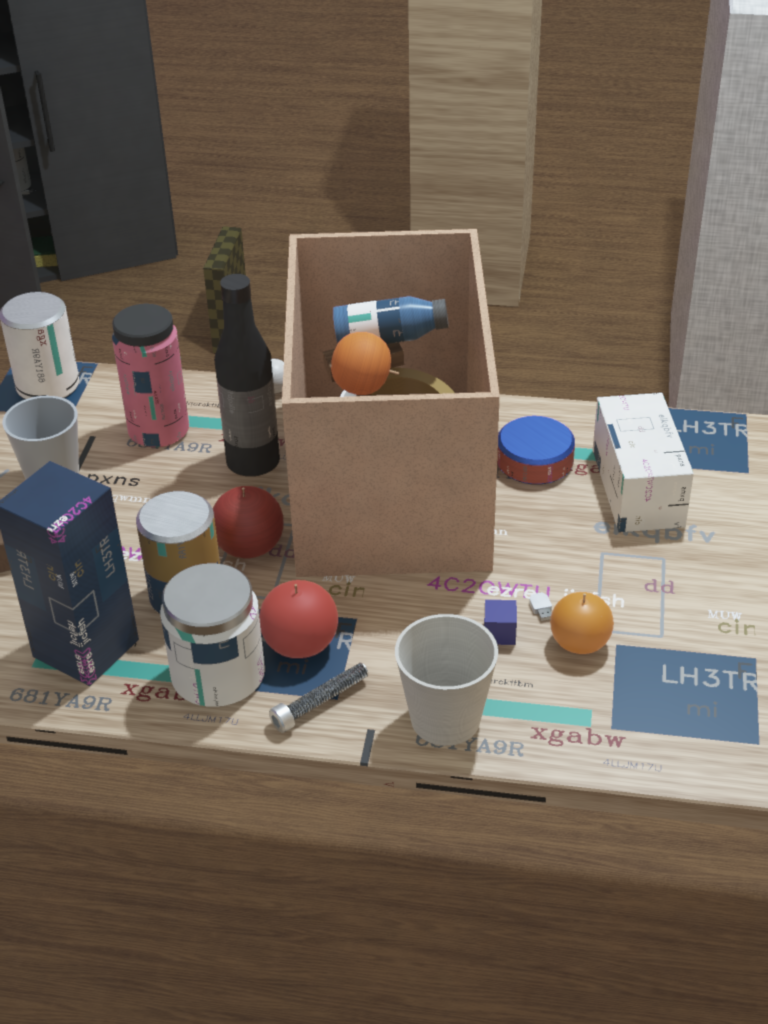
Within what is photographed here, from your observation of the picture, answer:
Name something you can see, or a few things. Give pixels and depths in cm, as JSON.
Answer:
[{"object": "bolt", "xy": [315, 697], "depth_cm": 136.5}]

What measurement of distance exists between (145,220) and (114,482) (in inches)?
69.06

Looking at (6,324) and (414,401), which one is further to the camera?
(6,324)

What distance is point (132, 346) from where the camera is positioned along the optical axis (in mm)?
1585

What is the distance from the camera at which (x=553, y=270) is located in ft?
10.76

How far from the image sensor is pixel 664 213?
3.46 m

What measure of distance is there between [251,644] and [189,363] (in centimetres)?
176.4

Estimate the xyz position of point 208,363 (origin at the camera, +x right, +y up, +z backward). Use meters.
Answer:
(-0.358, 0.303, -3.040)

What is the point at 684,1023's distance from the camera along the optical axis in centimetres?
191.6

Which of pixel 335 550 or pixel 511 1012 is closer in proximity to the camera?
pixel 335 550

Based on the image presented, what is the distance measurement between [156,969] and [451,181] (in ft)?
5.53

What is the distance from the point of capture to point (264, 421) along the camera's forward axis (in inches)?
62.68

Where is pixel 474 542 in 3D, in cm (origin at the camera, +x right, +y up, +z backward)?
(9.0, -3.0, -148.6)

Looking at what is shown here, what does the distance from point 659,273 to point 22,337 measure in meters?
1.91

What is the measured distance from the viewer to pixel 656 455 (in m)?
1.53

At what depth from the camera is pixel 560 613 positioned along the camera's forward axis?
1399 mm

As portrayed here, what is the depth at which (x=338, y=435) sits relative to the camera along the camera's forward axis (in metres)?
1.39

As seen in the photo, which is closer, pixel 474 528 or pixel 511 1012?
pixel 474 528
